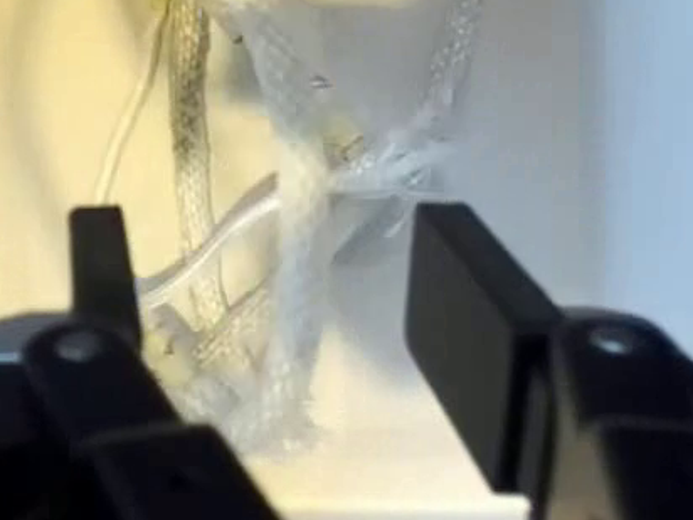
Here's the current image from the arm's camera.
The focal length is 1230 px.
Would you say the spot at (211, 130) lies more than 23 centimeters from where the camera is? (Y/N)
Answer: Y.
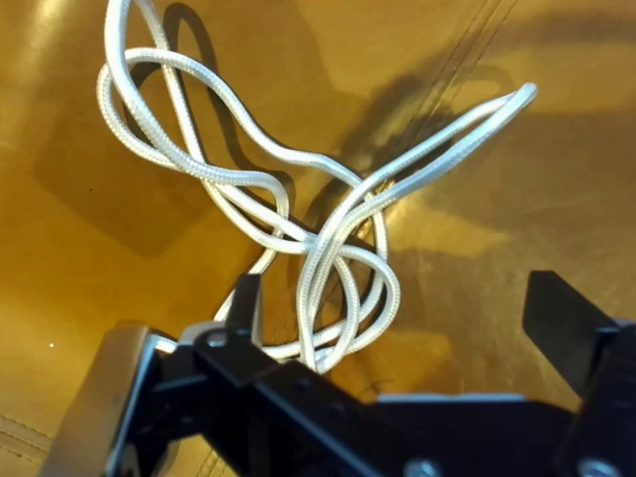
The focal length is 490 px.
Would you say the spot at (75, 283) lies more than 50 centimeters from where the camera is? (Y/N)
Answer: N.
